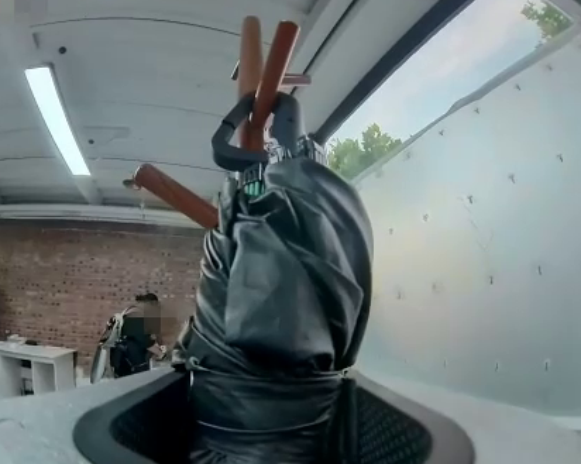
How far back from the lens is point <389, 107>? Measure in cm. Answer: ~112.8 cm
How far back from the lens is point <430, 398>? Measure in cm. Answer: ~66.0 cm
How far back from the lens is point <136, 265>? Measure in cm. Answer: ~232.5 cm
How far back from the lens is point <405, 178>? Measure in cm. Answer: ~101.0 cm
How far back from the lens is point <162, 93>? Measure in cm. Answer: ~140.2 cm
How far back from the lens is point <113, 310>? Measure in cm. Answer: ~198.5 cm
